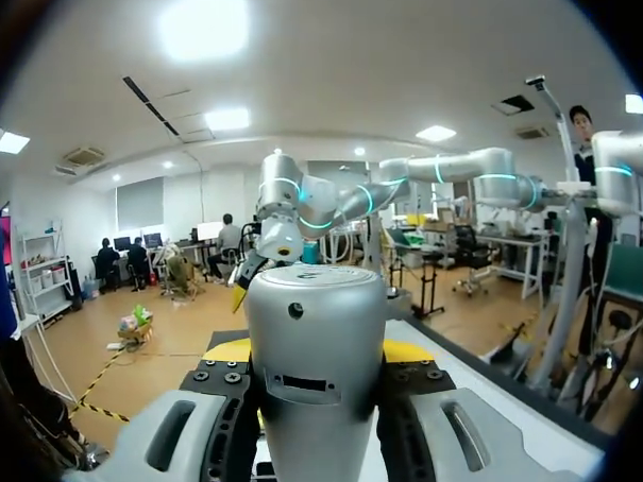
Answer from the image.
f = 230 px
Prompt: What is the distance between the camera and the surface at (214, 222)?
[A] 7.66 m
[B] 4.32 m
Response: B

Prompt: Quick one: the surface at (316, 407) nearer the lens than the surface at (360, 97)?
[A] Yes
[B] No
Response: A

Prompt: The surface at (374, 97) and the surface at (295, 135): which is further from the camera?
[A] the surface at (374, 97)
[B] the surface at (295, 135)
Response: B

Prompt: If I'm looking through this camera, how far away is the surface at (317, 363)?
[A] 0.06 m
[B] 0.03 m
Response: A

